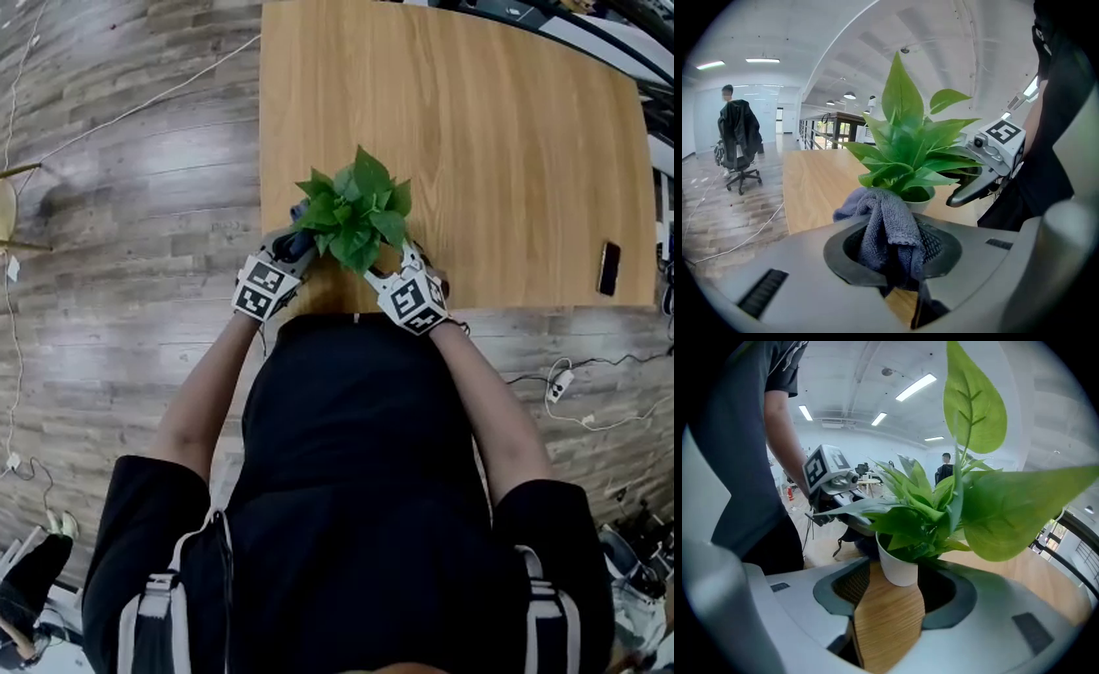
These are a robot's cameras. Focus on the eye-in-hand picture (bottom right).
What's the camera depth reading for the point at x=938, y=478?
166 cm

